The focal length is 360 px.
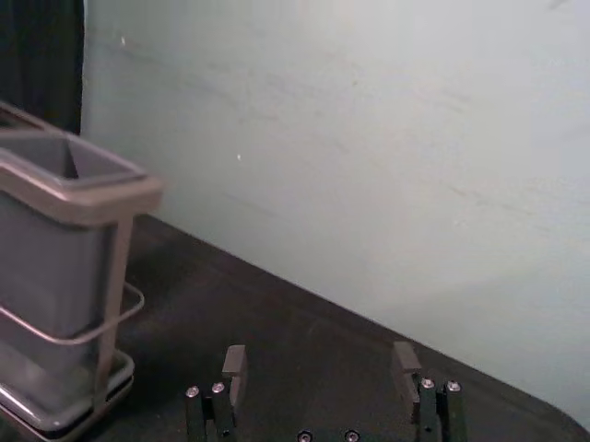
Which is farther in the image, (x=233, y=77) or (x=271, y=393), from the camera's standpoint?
(x=233, y=77)

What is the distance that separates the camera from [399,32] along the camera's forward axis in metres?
0.607

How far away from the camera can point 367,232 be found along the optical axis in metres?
0.724

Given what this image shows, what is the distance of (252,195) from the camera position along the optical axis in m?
0.782

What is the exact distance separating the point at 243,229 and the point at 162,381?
1.785ft

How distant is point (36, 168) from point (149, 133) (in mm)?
713

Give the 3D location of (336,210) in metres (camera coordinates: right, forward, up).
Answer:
(0.084, 0.733, 0.023)

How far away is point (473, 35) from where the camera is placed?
22.68 inches

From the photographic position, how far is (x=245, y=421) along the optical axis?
0.269 m

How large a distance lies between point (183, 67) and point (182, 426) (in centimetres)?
69.4

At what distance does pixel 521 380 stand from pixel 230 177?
72.3cm

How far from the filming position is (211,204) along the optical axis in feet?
2.695

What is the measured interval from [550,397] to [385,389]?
1.927 feet

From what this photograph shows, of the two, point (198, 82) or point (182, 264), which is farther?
point (198, 82)

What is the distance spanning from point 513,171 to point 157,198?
0.617m

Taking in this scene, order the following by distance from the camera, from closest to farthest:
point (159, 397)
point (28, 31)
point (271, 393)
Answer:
point (159, 397) → point (271, 393) → point (28, 31)

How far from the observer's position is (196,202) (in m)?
0.831

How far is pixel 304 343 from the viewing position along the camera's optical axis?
0.365 meters

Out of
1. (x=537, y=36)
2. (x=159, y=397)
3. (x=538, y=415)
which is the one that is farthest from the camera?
(x=537, y=36)

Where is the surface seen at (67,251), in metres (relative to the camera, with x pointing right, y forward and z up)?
(-0.108, 0.171, -0.014)

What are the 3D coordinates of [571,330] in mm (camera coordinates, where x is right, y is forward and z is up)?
(507, 659, -199)

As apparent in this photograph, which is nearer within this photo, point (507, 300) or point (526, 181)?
point (526, 181)

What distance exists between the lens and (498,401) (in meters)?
0.369
